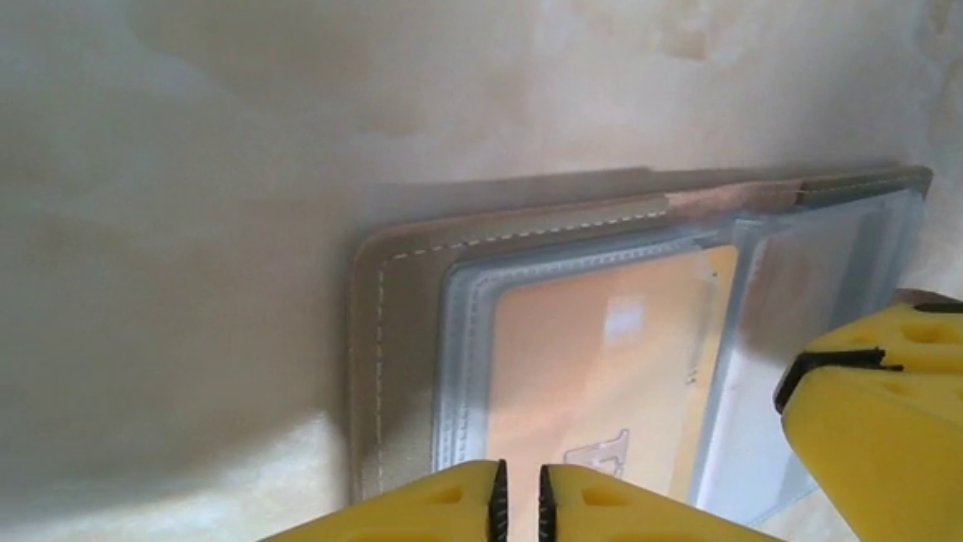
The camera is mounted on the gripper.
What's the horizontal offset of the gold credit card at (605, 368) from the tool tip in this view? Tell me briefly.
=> Roughly 1.5 cm right.
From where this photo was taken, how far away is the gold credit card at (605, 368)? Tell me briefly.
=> Looks like 12.3 cm.
